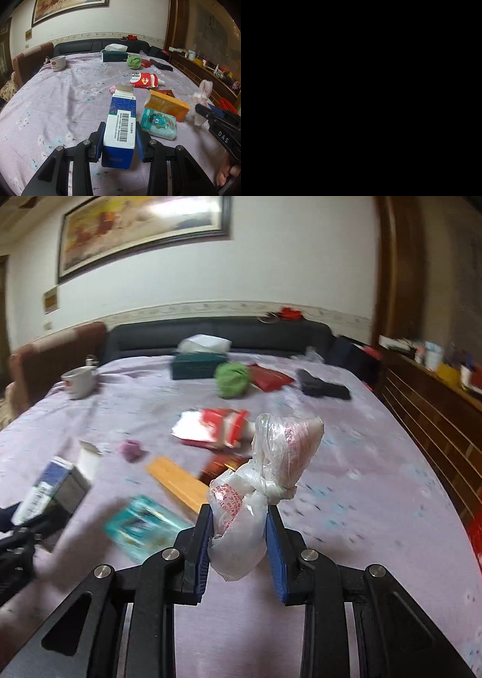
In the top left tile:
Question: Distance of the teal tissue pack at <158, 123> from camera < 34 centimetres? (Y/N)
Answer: Y

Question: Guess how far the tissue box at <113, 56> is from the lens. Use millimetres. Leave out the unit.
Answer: 469

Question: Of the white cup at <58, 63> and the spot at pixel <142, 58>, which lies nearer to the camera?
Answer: white cup at <58, 63>

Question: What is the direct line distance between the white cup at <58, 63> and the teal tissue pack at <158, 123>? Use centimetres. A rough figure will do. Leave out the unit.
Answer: 46

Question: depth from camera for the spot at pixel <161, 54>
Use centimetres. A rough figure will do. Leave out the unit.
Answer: 116

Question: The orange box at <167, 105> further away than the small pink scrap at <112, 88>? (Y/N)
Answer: N

